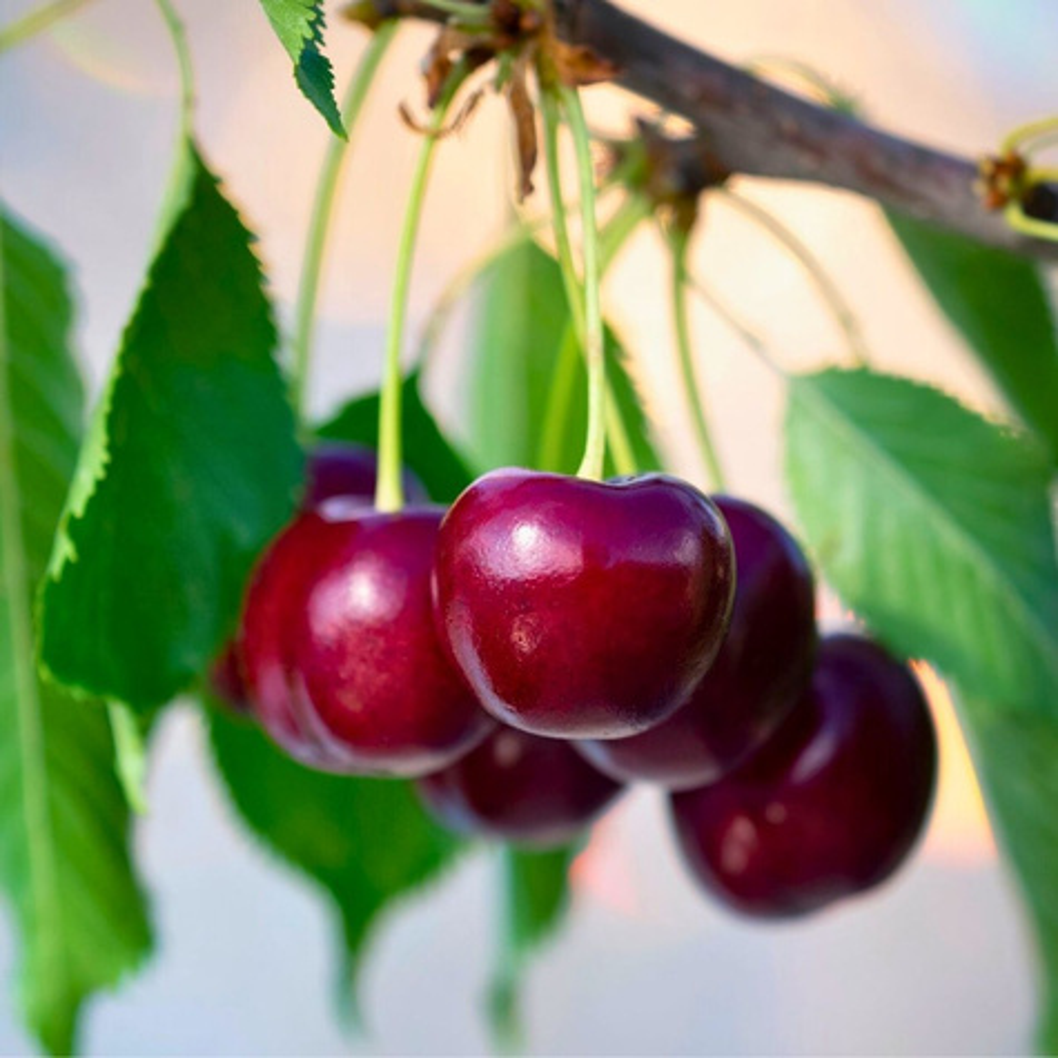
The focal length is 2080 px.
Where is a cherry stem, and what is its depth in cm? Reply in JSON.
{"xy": [397, 308], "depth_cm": 19.0}
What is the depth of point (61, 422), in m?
0.223
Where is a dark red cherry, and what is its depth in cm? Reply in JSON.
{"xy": [582, 598], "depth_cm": 15.8}
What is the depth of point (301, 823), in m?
0.241
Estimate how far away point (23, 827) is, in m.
0.221
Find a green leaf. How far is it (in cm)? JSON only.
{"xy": [174, 468], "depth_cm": 19.2}
